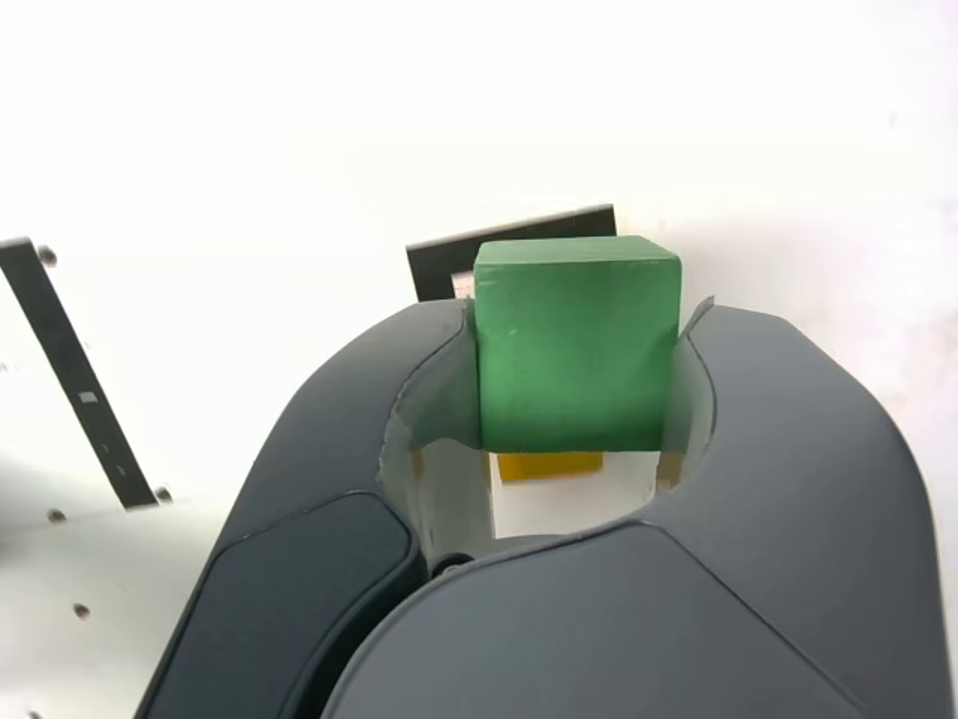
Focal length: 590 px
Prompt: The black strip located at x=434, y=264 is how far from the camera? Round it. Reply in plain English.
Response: The depth is 28 cm.

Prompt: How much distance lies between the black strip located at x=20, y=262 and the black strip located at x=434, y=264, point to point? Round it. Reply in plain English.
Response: The distance is about 20 cm.

